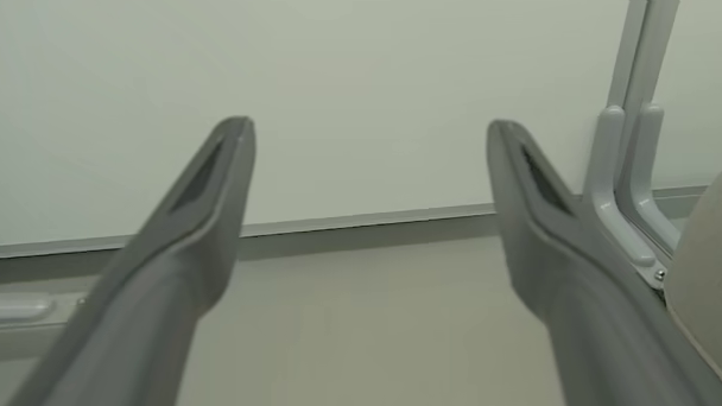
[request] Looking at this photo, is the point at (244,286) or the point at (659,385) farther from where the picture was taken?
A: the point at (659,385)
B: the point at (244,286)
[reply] B
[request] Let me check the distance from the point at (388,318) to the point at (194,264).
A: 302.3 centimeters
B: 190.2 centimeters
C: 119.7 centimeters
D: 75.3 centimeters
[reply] D
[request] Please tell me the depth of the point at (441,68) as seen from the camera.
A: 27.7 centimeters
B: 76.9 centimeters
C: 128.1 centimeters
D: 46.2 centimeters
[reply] B
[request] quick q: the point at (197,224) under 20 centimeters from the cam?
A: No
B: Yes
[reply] B
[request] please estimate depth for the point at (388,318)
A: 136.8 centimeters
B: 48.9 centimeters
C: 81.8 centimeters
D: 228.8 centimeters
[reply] C
